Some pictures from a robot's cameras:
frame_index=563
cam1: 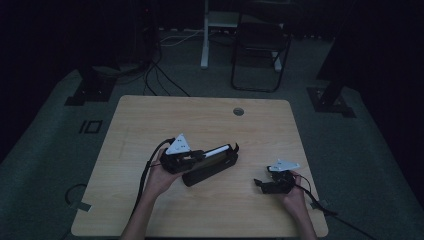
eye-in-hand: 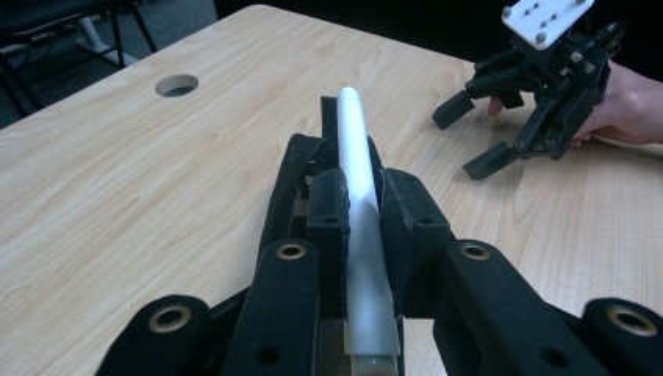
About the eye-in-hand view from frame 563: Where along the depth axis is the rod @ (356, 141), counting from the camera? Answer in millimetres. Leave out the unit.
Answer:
165
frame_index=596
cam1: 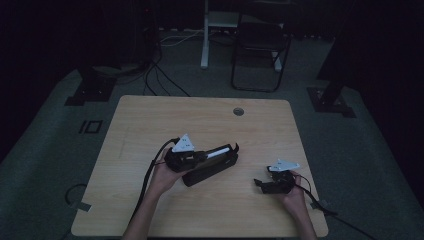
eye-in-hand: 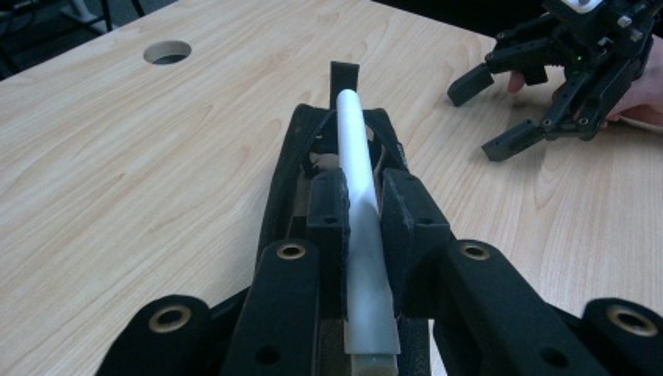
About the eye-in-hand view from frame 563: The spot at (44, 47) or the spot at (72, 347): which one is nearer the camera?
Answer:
spot at (72, 347)
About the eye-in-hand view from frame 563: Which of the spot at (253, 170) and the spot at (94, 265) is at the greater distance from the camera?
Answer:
spot at (253, 170)
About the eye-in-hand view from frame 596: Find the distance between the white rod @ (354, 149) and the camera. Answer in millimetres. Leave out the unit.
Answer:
160
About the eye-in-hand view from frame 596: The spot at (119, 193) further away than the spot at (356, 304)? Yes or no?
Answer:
Yes
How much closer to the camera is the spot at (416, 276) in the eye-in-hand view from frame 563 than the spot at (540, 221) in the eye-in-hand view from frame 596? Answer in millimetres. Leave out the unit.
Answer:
169
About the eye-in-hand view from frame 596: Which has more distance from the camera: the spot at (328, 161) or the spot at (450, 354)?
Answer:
spot at (328, 161)
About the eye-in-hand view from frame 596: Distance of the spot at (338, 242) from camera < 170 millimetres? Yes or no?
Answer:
Yes
